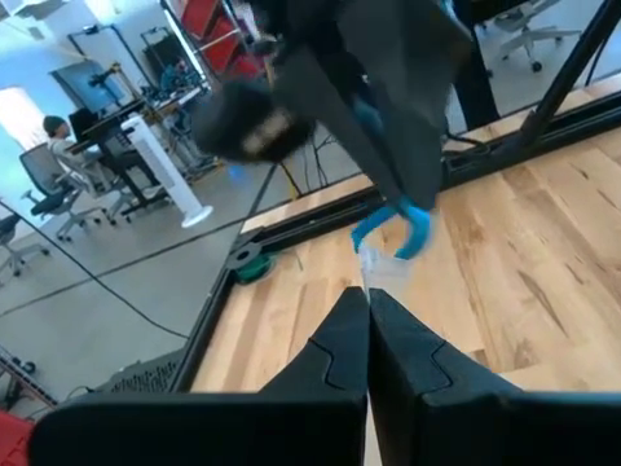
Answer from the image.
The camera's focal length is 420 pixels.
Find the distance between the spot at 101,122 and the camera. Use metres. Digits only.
3.731
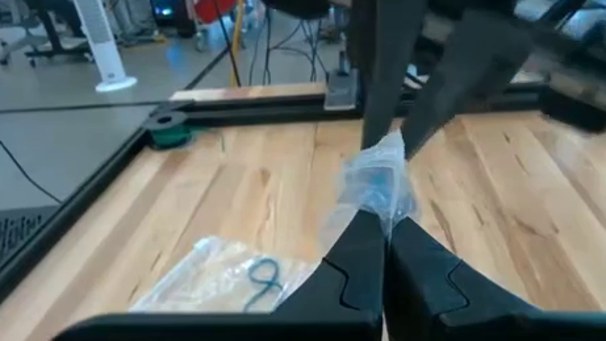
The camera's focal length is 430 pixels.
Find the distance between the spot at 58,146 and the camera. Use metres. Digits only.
2.539
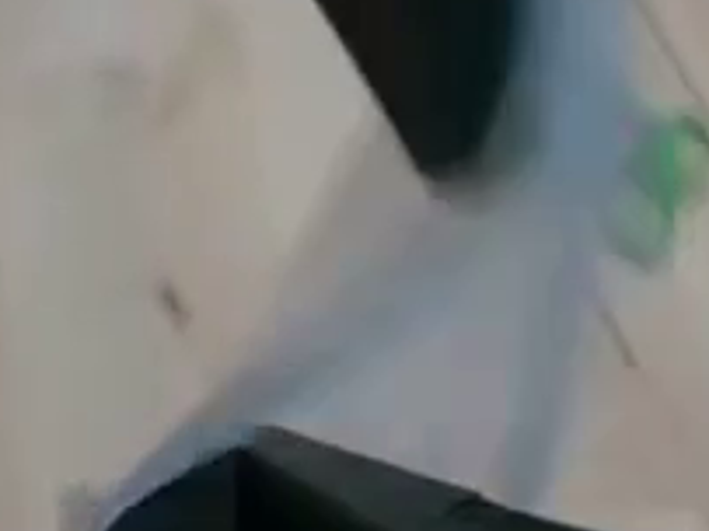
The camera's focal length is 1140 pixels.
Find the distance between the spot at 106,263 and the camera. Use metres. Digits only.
0.321
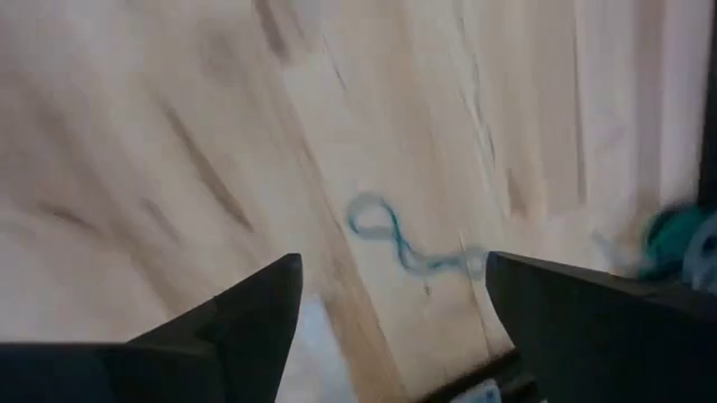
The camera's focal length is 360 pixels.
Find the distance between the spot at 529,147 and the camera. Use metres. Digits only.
0.294
